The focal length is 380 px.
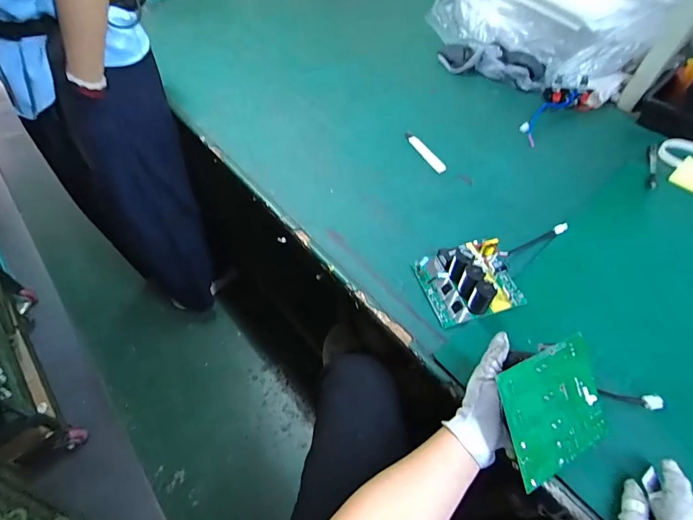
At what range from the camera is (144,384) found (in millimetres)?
1211

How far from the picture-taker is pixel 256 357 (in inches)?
49.73

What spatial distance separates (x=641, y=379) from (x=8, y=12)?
4.487ft

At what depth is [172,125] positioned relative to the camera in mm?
879

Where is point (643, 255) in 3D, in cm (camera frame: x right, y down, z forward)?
(63.7, -1.0, 80.9)

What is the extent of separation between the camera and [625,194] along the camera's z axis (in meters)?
0.775

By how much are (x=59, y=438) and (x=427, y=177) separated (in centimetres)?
121.1

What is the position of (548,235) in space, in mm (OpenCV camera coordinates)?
(356, -42, 661)

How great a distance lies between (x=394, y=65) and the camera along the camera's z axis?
101.6cm

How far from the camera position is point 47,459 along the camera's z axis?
1043 millimetres

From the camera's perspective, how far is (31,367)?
1.135 m

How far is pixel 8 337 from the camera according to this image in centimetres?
109.4

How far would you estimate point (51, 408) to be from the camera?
3.484 ft

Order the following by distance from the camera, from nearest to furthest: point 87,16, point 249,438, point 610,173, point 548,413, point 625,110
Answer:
point 548,413 → point 87,16 → point 610,173 → point 625,110 → point 249,438

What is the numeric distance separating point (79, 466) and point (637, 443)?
1307 mm

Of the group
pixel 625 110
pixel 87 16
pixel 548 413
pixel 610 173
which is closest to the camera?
pixel 548 413

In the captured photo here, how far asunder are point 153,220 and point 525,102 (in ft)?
3.209

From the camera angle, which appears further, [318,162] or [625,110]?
[625,110]

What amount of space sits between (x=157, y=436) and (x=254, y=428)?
28.8 cm

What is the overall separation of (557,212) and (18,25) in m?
1.093

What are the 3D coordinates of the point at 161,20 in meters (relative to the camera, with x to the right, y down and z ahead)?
(-0.558, -0.723, 1.138)

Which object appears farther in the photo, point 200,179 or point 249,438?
point 249,438

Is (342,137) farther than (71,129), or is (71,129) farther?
(342,137)
